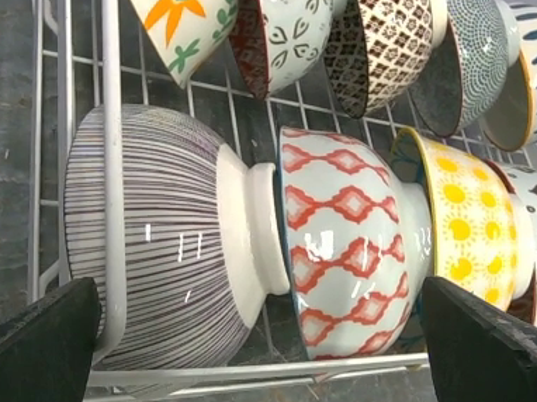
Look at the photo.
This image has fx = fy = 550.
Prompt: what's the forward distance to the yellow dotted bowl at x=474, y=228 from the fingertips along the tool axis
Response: 6.3 centimetres

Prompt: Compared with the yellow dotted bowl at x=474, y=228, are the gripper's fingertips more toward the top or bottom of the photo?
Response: bottom

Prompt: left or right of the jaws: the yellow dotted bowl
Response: right

